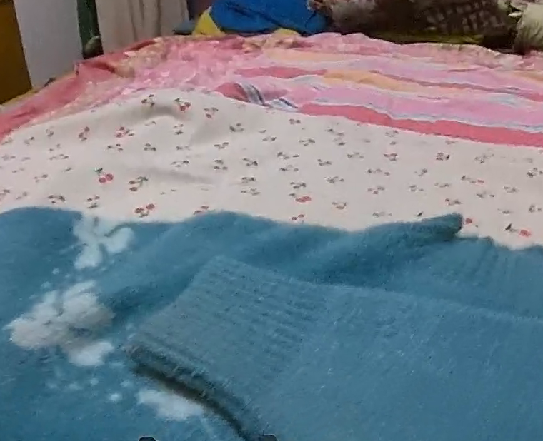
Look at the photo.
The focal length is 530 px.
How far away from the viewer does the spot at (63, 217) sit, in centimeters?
29.7 cm
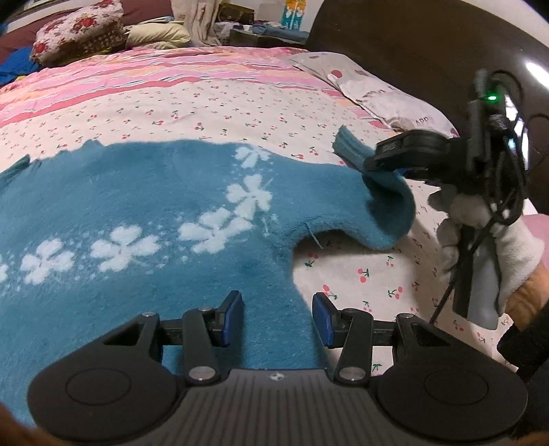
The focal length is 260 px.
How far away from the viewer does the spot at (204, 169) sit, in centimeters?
23.7 cm
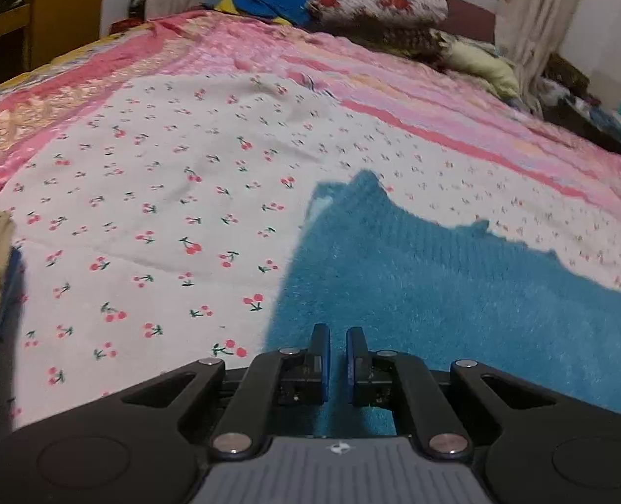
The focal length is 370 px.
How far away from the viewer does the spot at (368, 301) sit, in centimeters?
19.7 cm
